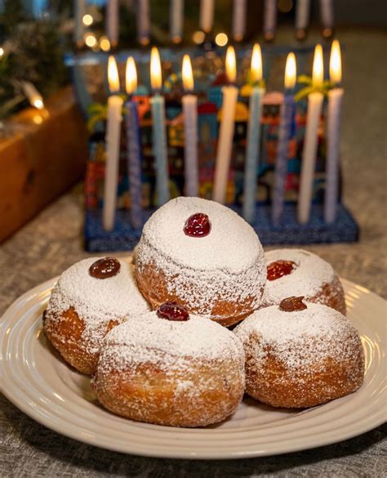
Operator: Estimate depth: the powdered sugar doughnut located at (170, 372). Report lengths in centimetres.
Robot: 56.3 centimetres
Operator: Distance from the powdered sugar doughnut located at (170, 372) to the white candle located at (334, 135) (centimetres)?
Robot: 29.8 centimetres
